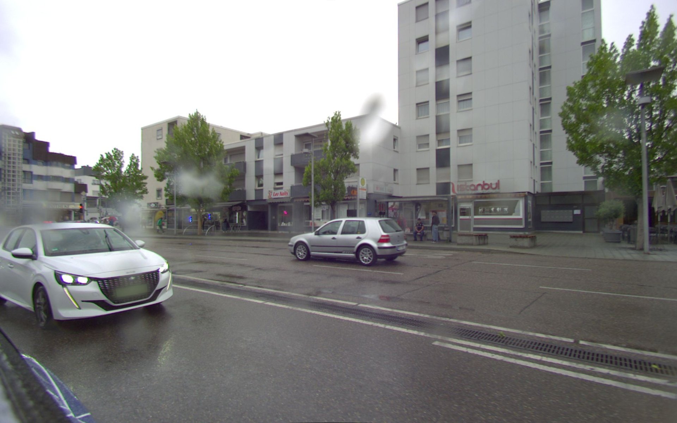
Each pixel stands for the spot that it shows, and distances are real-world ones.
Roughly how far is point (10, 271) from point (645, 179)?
17.5m

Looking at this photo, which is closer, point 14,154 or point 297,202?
point 297,202

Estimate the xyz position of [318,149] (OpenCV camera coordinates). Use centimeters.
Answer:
(-127, -499, 2970)

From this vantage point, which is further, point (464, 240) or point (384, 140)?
point (384, 140)

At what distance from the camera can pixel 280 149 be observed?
32.9 m

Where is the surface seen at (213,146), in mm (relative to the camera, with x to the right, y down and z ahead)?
(-10838, -5638, 31796)

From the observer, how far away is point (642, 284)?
6915mm

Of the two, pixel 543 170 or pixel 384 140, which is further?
pixel 543 170

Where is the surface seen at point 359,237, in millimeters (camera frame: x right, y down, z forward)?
(773, 774, 10456)

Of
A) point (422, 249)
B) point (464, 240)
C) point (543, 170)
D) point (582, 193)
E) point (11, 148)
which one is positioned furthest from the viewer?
point (11, 148)

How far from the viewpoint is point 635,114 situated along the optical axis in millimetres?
14634

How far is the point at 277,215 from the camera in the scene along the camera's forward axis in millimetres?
34412

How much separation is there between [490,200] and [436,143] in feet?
20.8

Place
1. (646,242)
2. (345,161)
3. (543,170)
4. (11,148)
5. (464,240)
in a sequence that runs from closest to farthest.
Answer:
(646,242), (464,240), (345,161), (543,170), (11,148)

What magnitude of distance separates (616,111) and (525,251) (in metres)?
6.43

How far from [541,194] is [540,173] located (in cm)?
471

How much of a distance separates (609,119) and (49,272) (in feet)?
57.9

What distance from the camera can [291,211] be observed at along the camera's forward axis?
31757mm

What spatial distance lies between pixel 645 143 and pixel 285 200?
24.7 meters

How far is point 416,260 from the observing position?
11.2m

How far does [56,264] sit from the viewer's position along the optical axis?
5.23 meters

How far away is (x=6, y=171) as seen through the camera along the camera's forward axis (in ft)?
210

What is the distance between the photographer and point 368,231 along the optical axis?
35.2 feet
